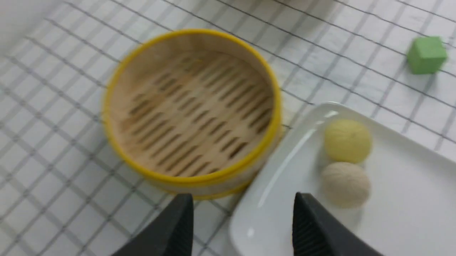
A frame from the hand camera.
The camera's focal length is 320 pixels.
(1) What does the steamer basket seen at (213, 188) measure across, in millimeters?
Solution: That'd be about 231 mm.
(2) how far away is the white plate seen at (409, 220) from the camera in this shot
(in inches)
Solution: I'd say 14.0 in.
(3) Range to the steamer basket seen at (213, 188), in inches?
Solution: Close to 14.5 in.
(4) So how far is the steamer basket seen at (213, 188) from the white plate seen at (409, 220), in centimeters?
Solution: I'd say 21.9 cm.
